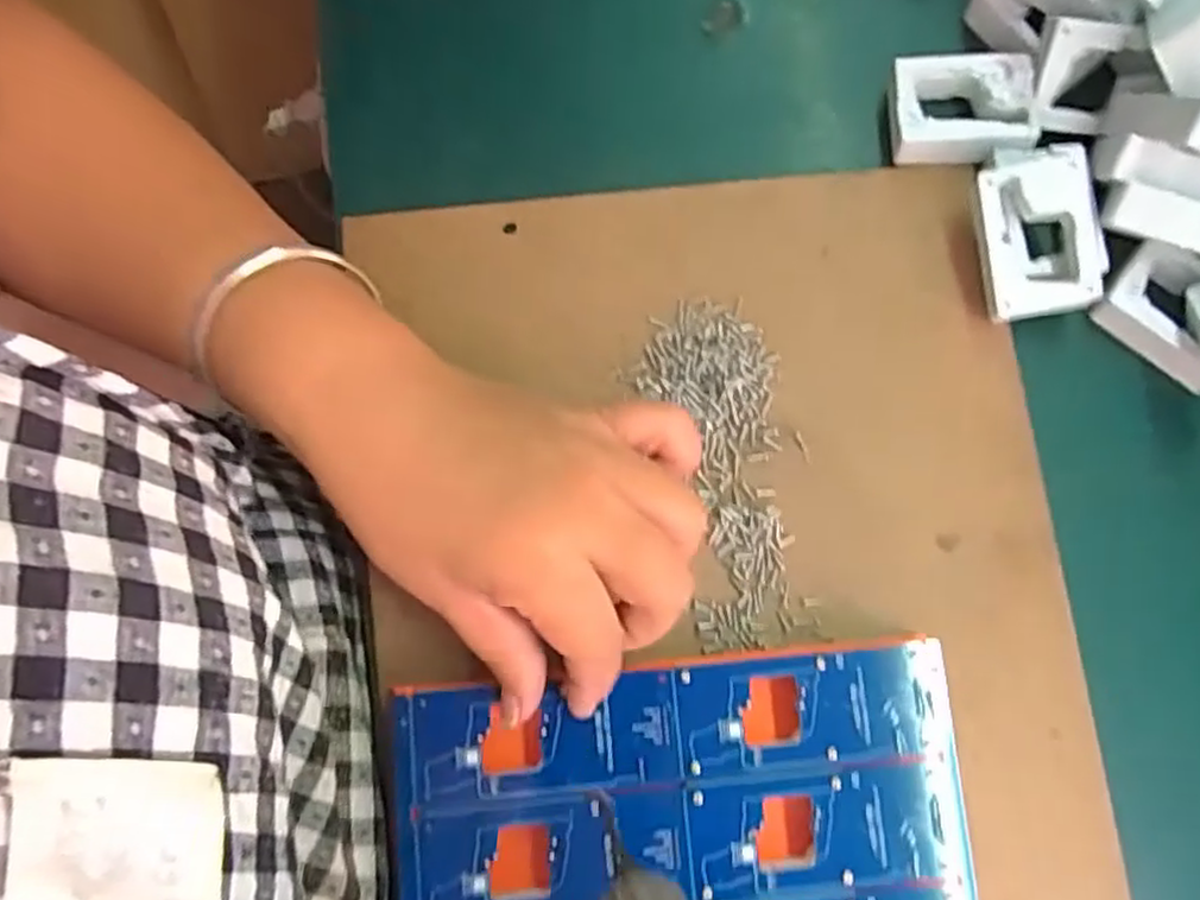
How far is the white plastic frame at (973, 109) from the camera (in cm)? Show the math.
Opposite edges: (888, 126), (1040, 127)
Physical size ≈ 6.3 cm
Apparent size = √((1040 − 888)² + (127 − 126)²) = 152 px
Focal length ≈ 820 px
Distance = focal length × physical size / apparent size = 820 × 6.3 / 152 = 34.0 cm
